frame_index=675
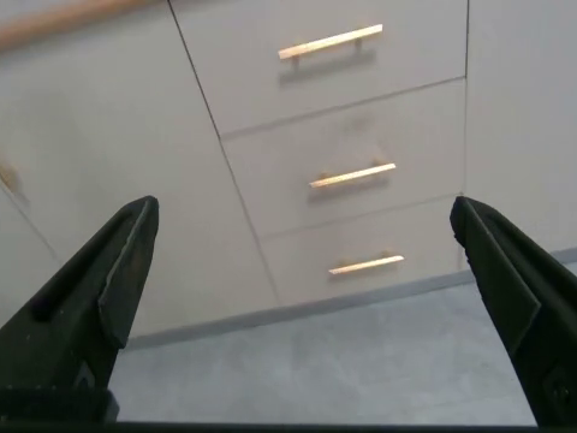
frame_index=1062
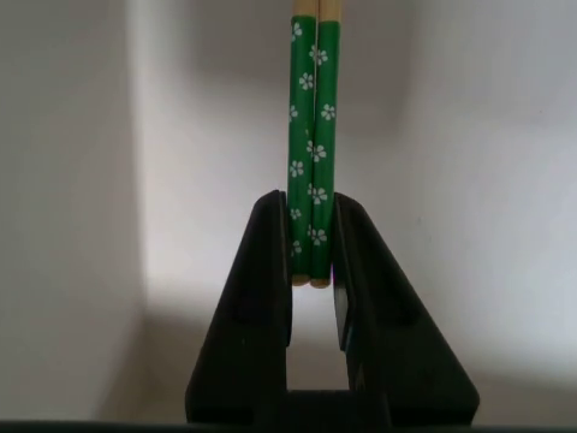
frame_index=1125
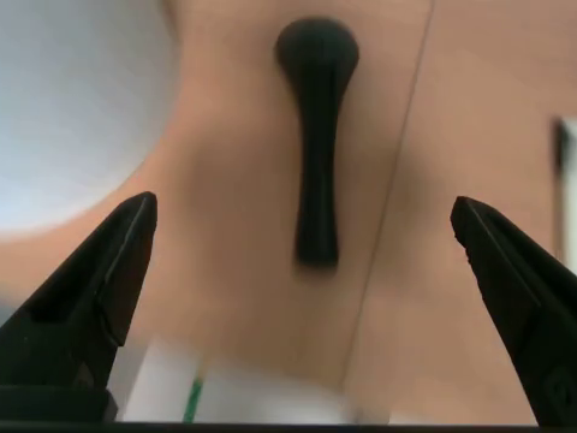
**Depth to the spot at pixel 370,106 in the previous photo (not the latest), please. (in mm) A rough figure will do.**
The camera sees the spot at pixel 370,106 in the previous photo (not the latest) at a depth of 172 millimeters.

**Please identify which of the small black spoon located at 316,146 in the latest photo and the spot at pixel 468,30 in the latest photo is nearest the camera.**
Between the small black spoon located at 316,146 in the latest photo and the spot at pixel 468,30 in the latest photo, the one that comes first in depth is the small black spoon located at 316,146 in the latest photo.

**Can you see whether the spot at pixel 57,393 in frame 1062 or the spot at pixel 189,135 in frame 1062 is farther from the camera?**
From the camera's viewpoint, the farther of the spot at pixel 57,393 in frame 1062 and the spot at pixel 189,135 in frame 1062 is the spot at pixel 189,135 in frame 1062.

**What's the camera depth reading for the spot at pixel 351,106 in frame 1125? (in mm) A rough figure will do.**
The z-distance from the camera to the spot at pixel 351,106 in frame 1125 is 227 millimeters.

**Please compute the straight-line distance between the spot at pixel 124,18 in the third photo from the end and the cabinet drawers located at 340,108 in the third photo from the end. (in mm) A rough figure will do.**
The vector from the spot at pixel 124,18 in the third photo from the end to the cabinet drawers located at 340,108 in the third photo from the end has a length of 347 millimeters.

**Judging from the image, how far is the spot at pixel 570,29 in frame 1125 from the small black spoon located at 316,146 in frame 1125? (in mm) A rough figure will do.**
The small black spoon located at 316,146 in frame 1125 lies at a distance from the spot at pixel 570,29 in frame 1125 of about 193 millimeters.

